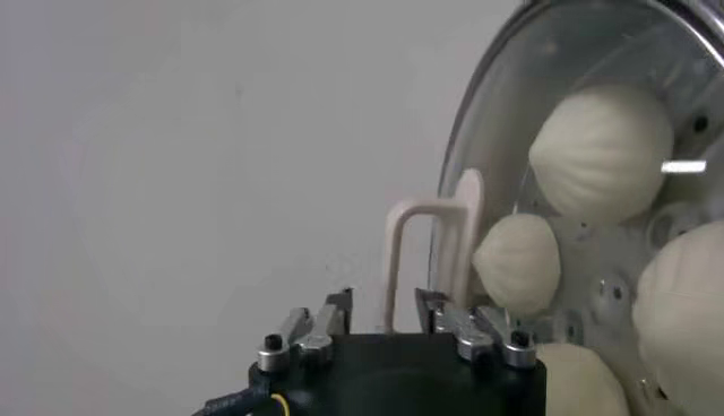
> So how far away from us is the baozi located at <600, 153> in this picture?
Around 197 mm
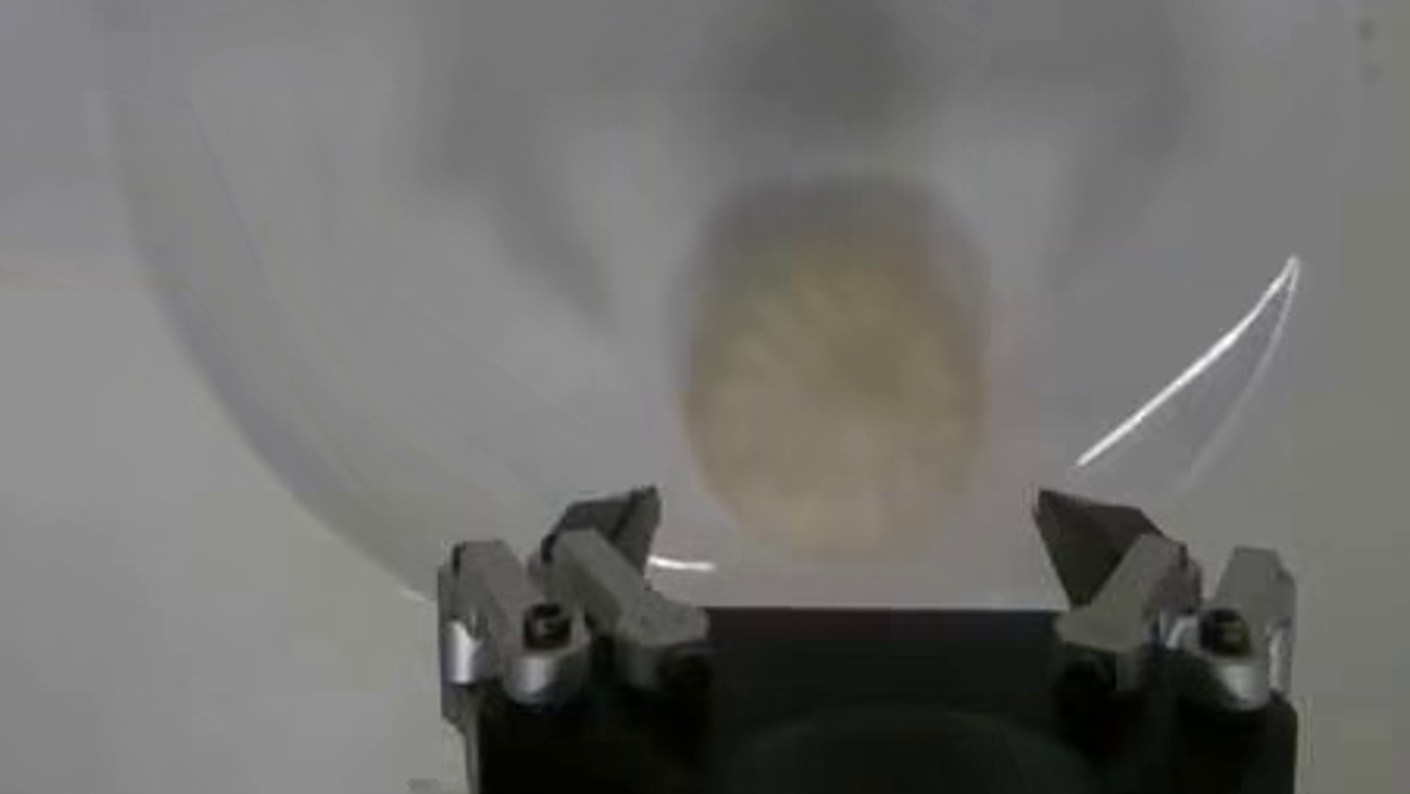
> So how far away from us is the baozi located at <836, 392> in this picture?
Around 293 mm
